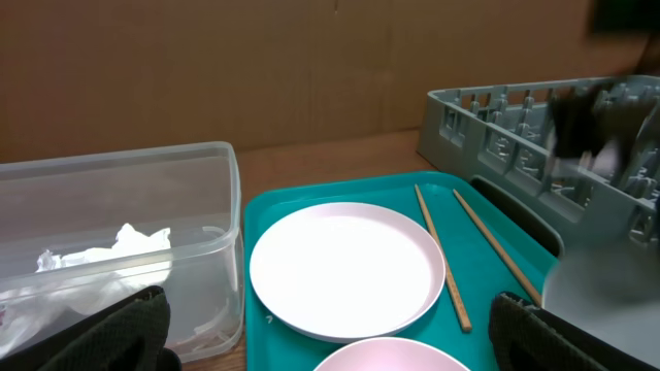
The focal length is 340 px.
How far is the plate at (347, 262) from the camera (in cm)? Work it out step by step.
Physical size ≈ 18.2 cm
Edges: (253, 289), (441, 253)
Apparent size = √((441 - 253)² + (289 - 253)²) = 191 px
Distance from the camera = focal length × physical size / apparent size = 340 × 18.2 / 191 = 32.4 cm
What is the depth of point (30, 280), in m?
0.234
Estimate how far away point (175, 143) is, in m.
0.569
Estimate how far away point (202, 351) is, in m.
0.255
